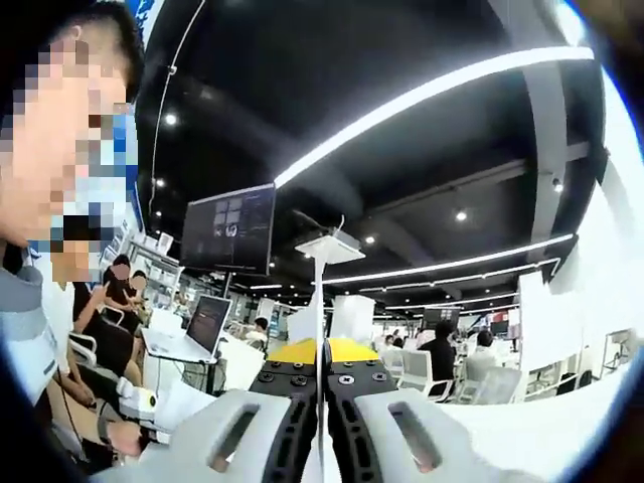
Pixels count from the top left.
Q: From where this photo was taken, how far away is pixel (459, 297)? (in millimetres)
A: Close to 5113 millimetres.
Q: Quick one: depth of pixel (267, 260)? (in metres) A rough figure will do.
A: It's about 0.74 metres away.
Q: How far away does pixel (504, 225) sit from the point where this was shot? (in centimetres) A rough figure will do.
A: The camera is 253 centimetres from pixel (504, 225).
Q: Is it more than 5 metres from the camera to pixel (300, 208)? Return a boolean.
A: false
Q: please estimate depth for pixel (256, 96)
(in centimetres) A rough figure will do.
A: Maybe 173 centimetres.
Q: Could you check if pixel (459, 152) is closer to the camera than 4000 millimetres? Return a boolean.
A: true
